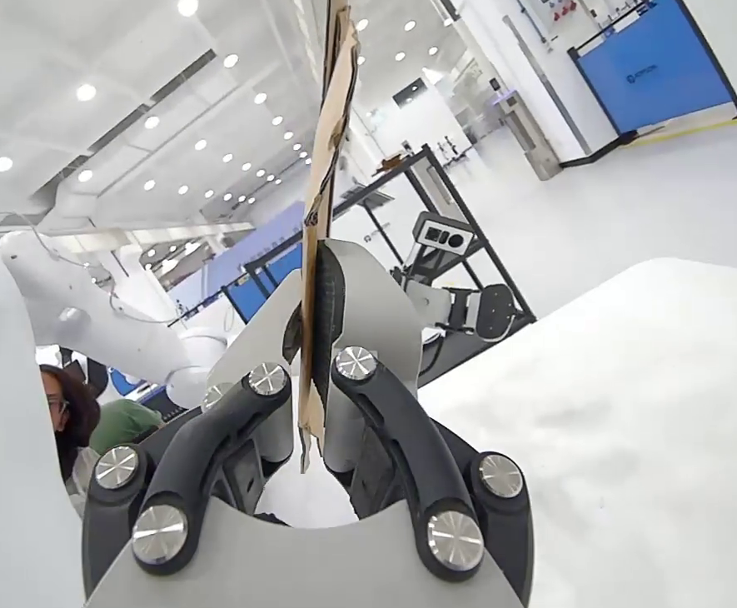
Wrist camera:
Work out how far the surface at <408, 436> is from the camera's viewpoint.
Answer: 77 mm
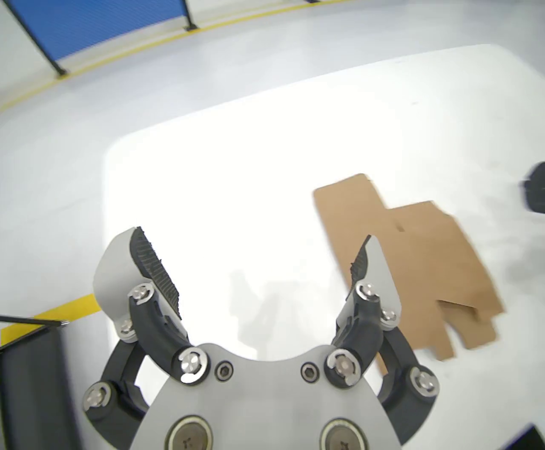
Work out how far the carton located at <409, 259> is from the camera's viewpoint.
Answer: 230 mm
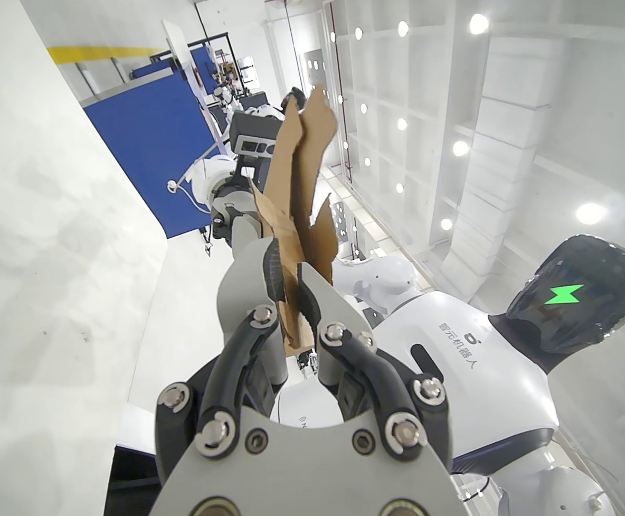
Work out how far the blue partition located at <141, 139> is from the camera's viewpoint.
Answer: 966 mm
